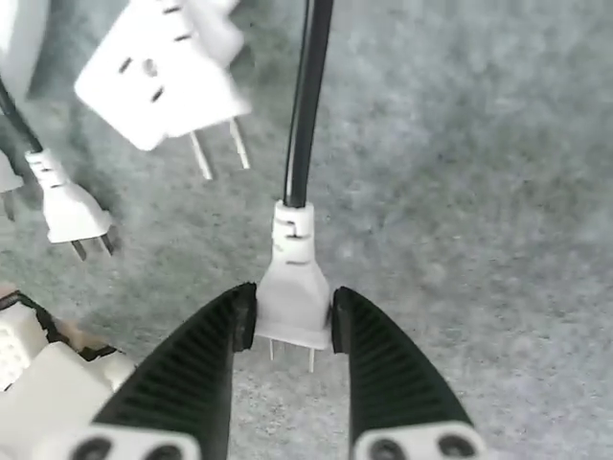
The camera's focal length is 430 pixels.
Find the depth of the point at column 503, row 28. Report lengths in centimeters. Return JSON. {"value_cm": 13.7}
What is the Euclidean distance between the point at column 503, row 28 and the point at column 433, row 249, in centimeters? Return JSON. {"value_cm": 8.3}
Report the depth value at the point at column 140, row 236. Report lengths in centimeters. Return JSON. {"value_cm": 19.2}
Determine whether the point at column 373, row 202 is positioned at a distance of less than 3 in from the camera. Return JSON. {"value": false}
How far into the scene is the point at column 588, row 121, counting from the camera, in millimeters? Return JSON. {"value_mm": 147}
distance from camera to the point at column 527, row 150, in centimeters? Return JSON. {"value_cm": 15.4}
